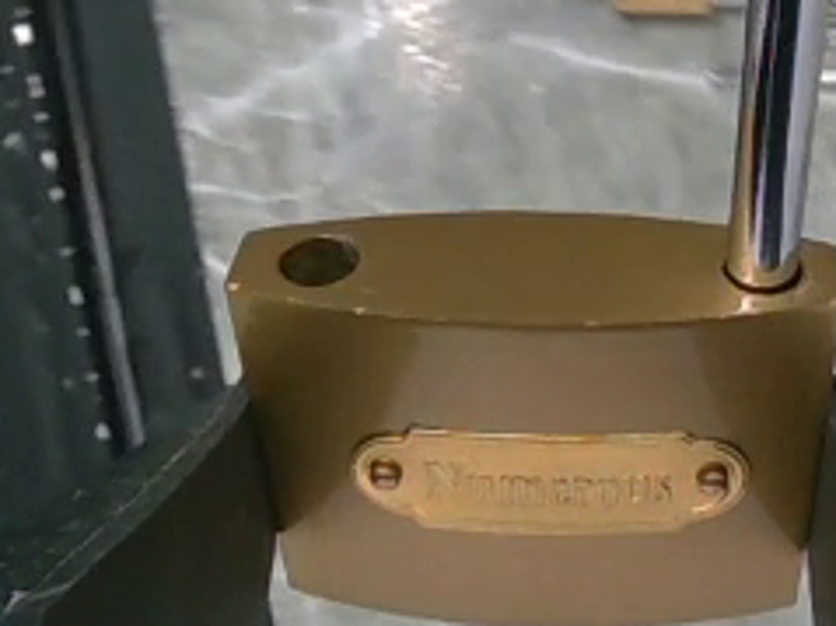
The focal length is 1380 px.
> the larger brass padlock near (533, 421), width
Probably around 54mm.
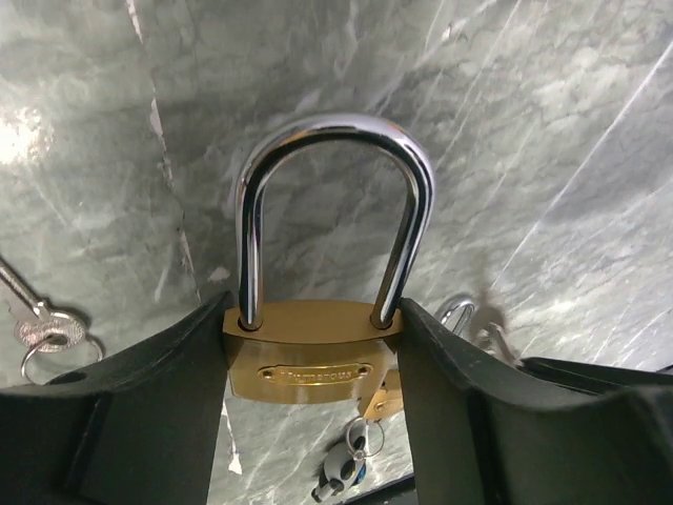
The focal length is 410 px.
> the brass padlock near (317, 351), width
Probably around 45mm.
